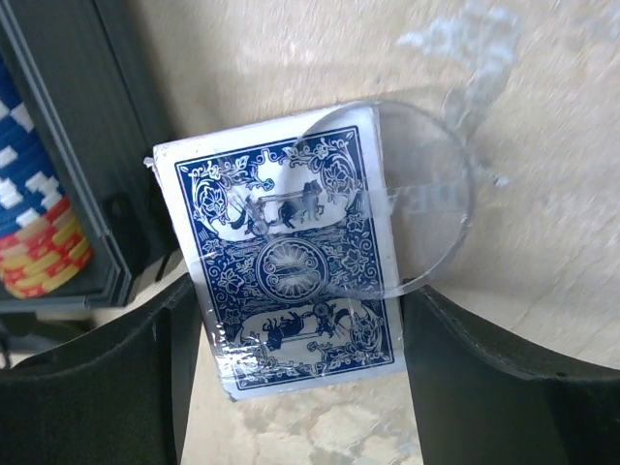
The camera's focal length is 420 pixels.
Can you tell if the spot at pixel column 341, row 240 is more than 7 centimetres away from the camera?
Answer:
yep
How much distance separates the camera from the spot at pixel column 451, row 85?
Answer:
~12.7 centimetres
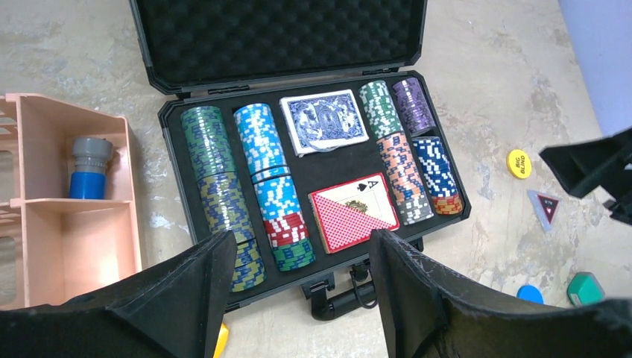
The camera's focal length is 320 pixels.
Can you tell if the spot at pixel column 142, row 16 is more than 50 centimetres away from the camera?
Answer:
nope
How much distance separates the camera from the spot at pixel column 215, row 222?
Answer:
~29.1 centimetres
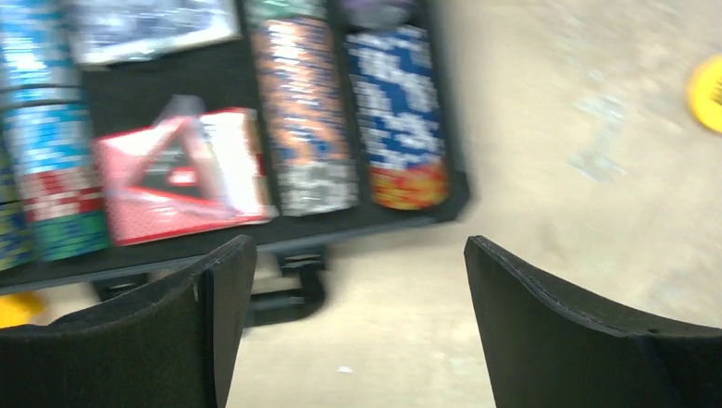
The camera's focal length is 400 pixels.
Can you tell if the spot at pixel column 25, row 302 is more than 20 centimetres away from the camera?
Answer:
yep
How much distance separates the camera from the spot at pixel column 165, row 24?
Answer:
~22.8 centimetres
